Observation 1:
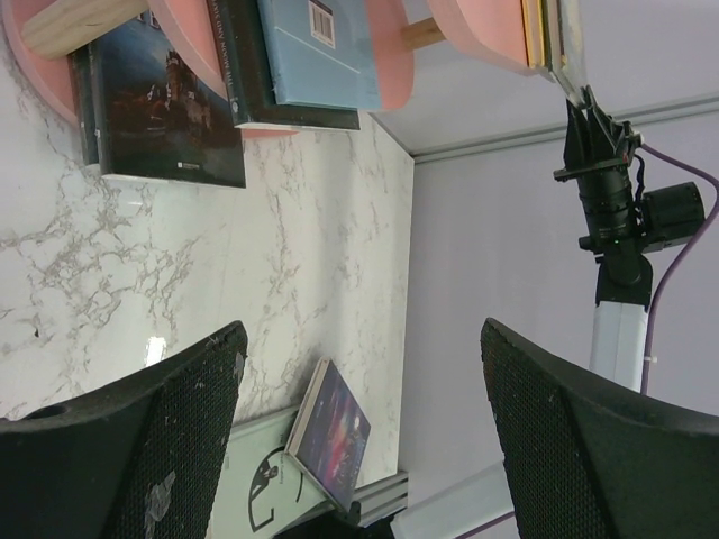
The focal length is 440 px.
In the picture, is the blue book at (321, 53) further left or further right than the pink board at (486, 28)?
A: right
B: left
B
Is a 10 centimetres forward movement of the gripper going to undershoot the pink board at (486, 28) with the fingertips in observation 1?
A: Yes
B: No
A
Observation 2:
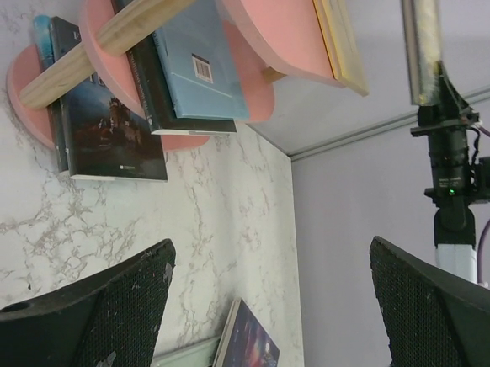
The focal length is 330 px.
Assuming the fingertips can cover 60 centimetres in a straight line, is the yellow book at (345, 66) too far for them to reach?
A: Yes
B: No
B
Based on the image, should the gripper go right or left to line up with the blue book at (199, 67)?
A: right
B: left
B
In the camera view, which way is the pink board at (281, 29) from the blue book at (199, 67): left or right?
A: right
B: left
A
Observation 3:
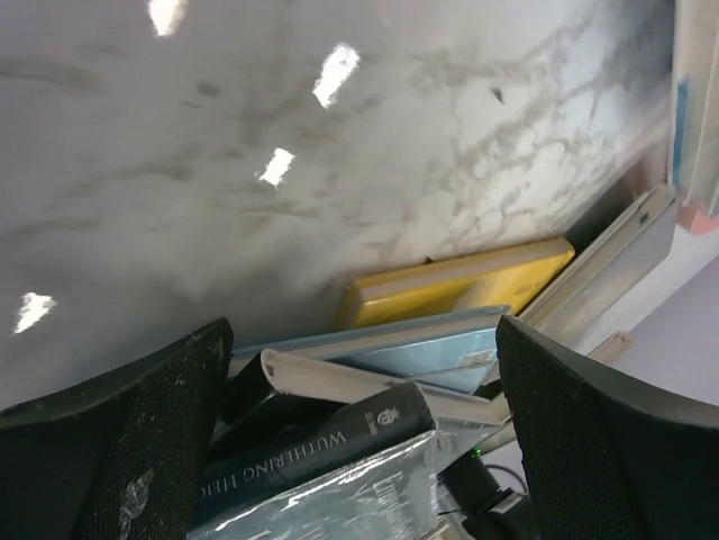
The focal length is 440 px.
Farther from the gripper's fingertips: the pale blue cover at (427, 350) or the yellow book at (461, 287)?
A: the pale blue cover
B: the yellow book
B
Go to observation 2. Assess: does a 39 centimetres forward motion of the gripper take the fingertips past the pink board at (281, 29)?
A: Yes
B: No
A
